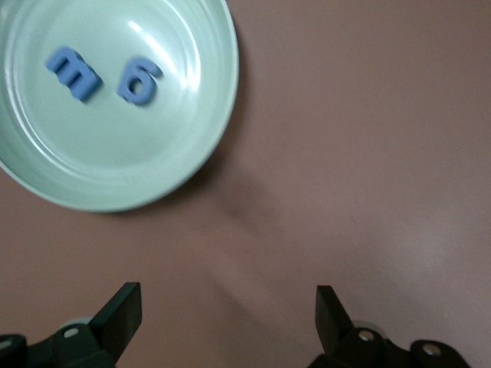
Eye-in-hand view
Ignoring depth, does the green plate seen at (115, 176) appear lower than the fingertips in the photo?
No.
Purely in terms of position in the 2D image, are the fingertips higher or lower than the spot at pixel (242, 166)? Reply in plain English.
The fingertips are lower in the 2D image.
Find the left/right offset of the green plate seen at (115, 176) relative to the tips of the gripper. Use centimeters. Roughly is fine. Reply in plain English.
For the green plate seen at (115, 176): 9 cm to the left.
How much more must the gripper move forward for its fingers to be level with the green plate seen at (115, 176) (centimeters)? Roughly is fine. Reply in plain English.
Still 7 cm.
